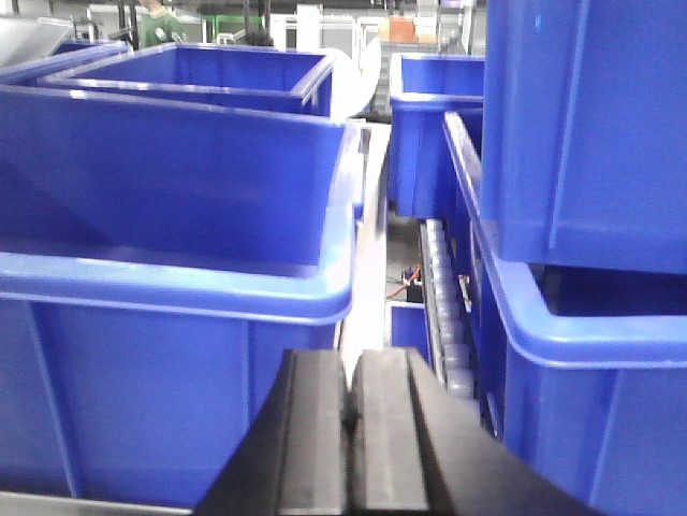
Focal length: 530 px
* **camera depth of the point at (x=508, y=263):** 0.288 m
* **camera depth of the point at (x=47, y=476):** 0.309 m
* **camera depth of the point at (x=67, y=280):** 0.239 m
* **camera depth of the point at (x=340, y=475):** 0.078 m
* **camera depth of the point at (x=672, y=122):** 0.246 m
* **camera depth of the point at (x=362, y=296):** 0.501 m
